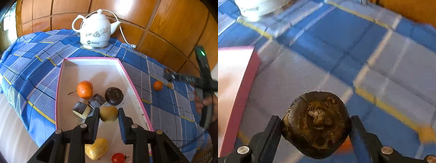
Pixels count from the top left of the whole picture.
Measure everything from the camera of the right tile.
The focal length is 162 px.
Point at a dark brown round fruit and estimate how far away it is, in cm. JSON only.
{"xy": [316, 125], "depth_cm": 9.8}
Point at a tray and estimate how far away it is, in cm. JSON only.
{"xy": [242, 92], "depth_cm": 21.4}
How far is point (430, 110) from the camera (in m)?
0.189
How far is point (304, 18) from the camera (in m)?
0.323
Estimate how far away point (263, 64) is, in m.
0.266
